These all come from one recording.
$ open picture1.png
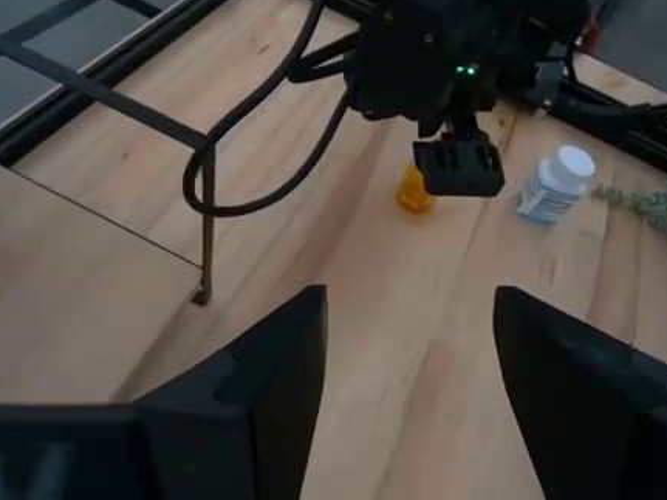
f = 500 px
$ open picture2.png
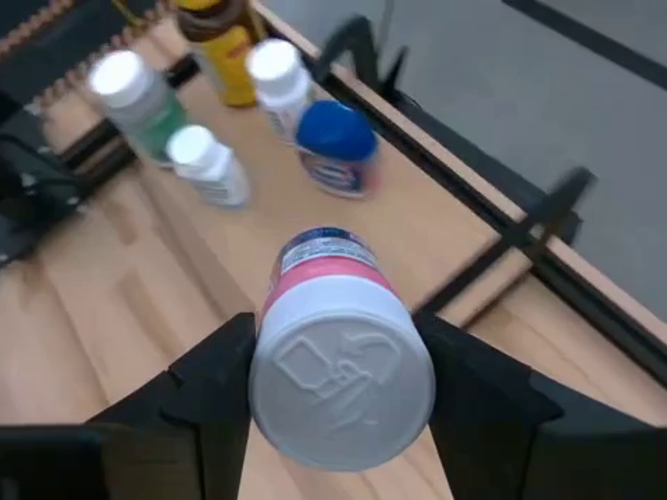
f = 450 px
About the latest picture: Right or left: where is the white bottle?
left
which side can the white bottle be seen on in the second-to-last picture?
right
